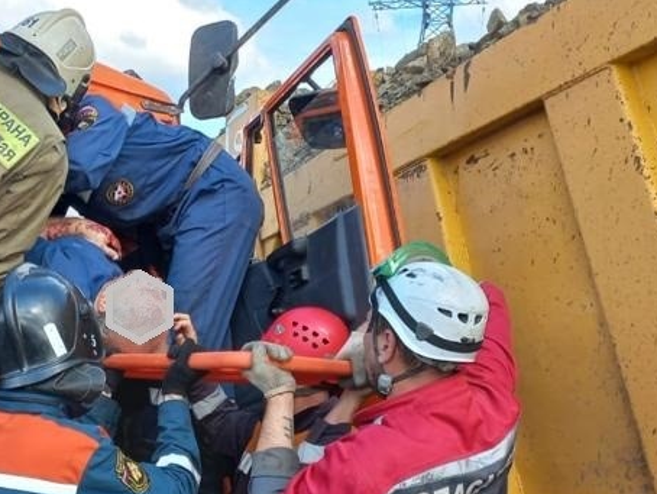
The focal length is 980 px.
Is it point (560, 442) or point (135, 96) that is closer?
point (560, 442)

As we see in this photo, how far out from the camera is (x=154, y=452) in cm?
253

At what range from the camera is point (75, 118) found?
2948 millimetres

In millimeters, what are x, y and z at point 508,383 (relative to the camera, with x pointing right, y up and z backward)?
(438, -336, -2454)

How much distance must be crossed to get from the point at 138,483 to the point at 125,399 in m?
0.73

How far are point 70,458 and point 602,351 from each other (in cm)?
128

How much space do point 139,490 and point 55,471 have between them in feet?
0.67

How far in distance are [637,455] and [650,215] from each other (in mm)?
559

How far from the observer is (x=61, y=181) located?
2.59m

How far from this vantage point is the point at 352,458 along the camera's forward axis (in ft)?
7.46

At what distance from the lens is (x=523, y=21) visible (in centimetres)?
275

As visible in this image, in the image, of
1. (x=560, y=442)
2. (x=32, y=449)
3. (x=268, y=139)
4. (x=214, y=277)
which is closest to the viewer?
(x=32, y=449)

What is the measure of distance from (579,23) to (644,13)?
0.20 m

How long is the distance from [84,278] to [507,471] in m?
1.26

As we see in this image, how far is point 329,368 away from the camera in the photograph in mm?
2540

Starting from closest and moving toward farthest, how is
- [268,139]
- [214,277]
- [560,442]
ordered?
[560,442], [214,277], [268,139]

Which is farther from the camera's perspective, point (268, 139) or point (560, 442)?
point (268, 139)

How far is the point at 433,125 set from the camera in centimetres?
293

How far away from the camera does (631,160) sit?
2.28 metres

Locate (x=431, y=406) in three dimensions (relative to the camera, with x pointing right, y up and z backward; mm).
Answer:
(241, -378, -2340)

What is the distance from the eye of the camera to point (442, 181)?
2954 millimetres

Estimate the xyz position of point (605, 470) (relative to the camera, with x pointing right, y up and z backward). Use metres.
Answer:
(0.66, -0.54, -2.42)
